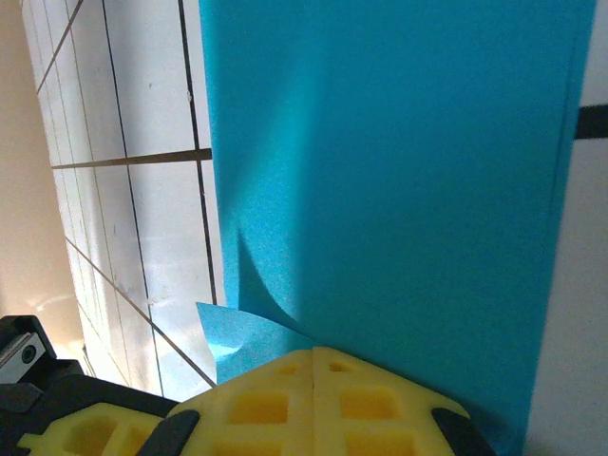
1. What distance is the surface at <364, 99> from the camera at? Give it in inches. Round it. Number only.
3
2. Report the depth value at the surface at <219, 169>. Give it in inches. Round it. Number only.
5
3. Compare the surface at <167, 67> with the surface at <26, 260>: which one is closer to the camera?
surface at <167, 67>
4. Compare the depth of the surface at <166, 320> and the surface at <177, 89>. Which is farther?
surface at <166, 320>
